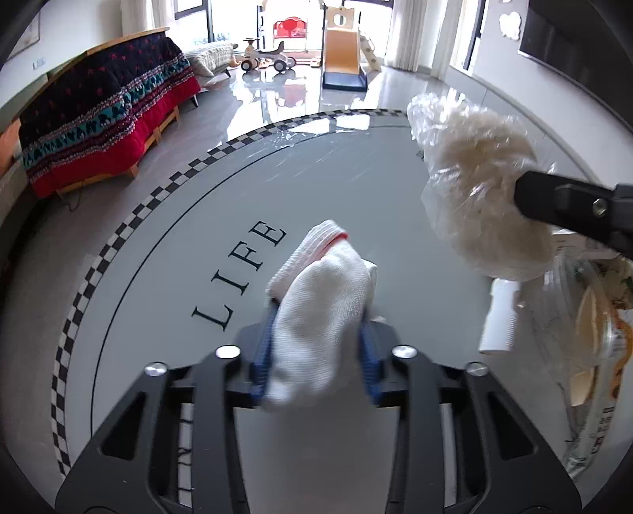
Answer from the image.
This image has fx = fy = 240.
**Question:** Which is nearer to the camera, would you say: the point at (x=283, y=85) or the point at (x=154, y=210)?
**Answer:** The point at (x=154, y=210).

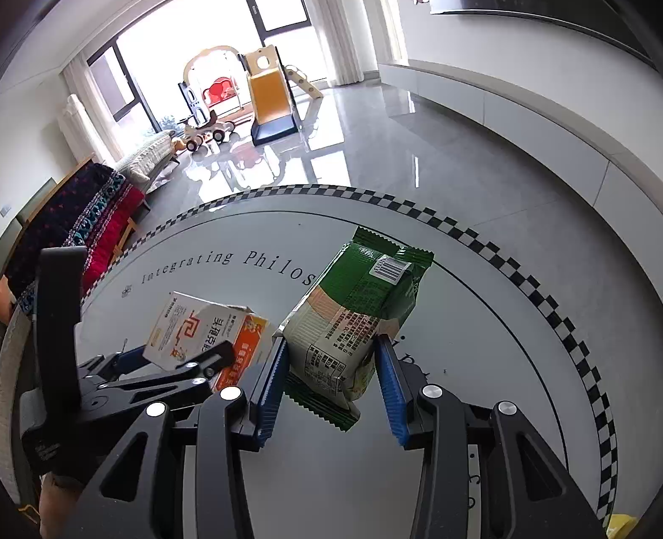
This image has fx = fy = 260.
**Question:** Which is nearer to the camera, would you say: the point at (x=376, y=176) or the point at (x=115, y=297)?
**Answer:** The point at (x=115, y=297).

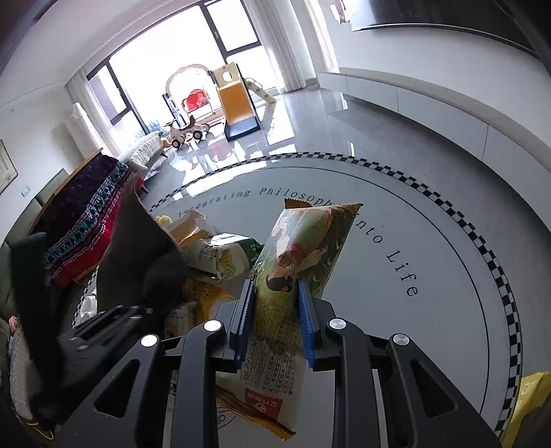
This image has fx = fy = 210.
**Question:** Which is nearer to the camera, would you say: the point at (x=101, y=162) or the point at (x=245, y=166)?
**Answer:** The point at (x=245, y=166).

